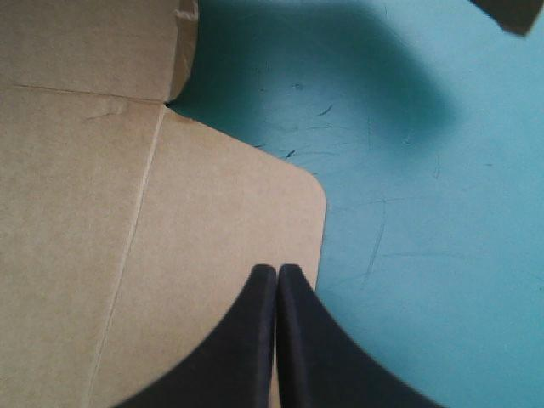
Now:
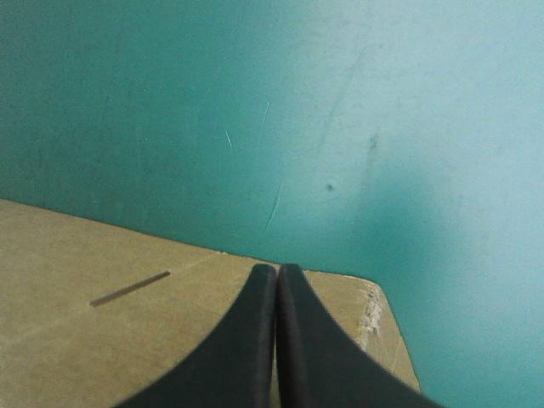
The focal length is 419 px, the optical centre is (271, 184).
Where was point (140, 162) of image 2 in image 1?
out of view
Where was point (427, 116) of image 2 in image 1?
out of view
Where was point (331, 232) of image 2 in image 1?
out of view
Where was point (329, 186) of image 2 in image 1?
out of view
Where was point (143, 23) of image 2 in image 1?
out of view
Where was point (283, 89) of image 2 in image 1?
out of view
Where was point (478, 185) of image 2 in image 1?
out of view
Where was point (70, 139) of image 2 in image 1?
out of view
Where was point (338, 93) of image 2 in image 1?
out of view
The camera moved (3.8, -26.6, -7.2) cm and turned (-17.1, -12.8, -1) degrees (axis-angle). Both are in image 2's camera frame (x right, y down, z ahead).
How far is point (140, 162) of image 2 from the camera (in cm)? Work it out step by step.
Match in image 1: out of view, so can't triangulate
Estimated depth ~ 30.2 cm
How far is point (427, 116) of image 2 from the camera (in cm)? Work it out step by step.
Match in image 1: out of view, so can't triangulate
Estimated depth ~ 24.4 cm
